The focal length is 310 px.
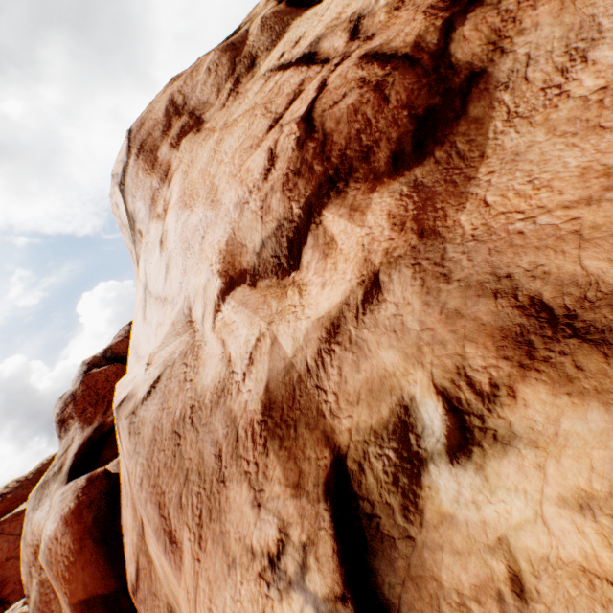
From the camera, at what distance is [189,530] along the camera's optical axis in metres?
3.06

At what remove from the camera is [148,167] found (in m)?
7.64

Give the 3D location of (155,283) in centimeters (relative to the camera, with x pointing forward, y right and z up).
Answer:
(614, -302, 47)

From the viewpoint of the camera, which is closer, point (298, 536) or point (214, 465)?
point (298, 536)

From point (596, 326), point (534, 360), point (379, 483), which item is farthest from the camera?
point (379, 483)

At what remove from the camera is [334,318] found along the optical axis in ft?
7.85

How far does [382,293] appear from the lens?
2.21 m

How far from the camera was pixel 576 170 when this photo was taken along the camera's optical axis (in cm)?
194

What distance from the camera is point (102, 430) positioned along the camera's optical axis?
10.4 m

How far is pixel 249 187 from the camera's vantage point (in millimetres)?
3861

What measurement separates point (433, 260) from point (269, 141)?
2848mm

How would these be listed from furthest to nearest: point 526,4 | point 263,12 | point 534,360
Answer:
1. point 263,12
2. point 526,4
3. point 534,360

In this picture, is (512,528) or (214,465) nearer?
(512,528)

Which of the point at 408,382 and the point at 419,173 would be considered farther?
the point at 419,173

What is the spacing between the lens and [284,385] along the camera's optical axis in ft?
9.16

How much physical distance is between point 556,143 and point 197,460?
4.20m

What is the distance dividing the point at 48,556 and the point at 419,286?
27.9 ft

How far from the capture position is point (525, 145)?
97.2 inches

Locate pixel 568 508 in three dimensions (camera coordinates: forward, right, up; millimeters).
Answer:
(1523, 1302, -1002)

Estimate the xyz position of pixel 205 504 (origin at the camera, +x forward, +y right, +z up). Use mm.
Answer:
(2969, -979, -1916)

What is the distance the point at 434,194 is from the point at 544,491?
2.11 m

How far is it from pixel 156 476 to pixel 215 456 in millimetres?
1023

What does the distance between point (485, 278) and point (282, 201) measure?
2.31 meters
